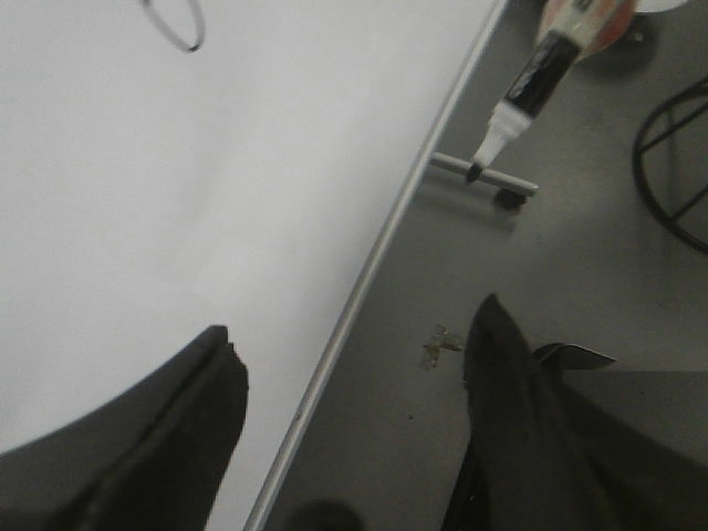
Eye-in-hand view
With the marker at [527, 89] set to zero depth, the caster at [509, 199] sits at 1065 millimetres.
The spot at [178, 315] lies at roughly 345 millimetres from the camera.
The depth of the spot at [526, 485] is 86 millimetres.
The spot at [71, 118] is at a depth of 290 millimetres.
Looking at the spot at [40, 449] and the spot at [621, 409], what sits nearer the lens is the spot at [40, 449].
